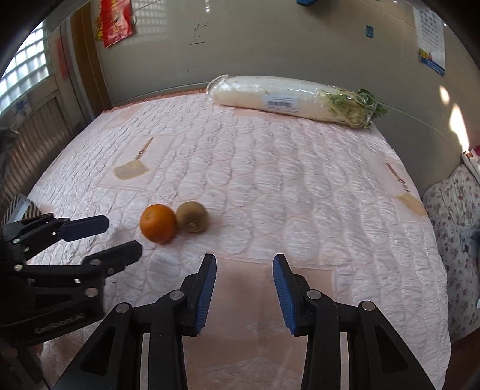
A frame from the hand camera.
Input: I'm about to grab the brown kiwi. How wide is it?
[A] 1.5 cm
[B] 2.7 cm
[C] 9.0 cm
[D] 4.9 cm
Output: [B]
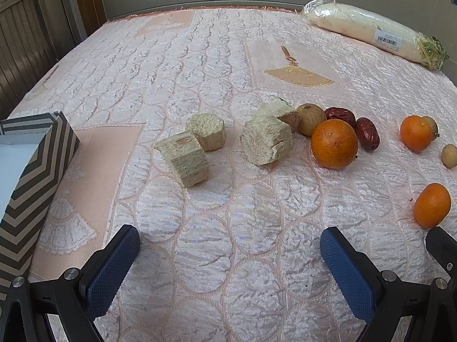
Input: I'm about to grab the beige chunk @ (181, 152). How wide is it (cm)?
Output: 2.0 cm
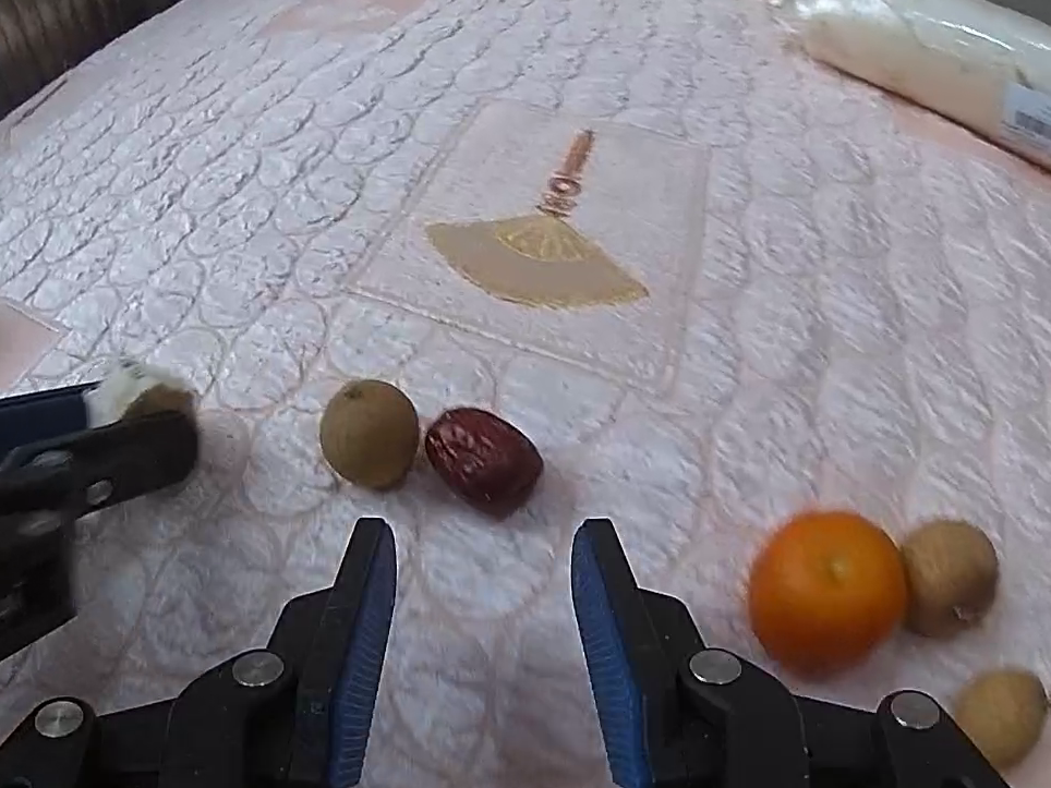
Input: I'm about to grab the red date. How wide is it?
[A] 2.8 cm
[B] 4.2 cm
Output: [A]
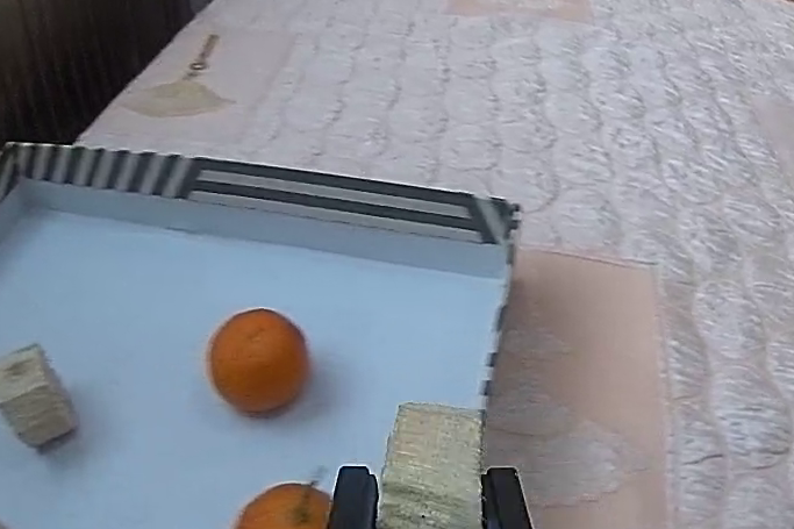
Input: I'm about to grab the orange @ (259, 352). How wide is it?
[A] 5.7 cm
[B] 3.0 cm
Output: [B]
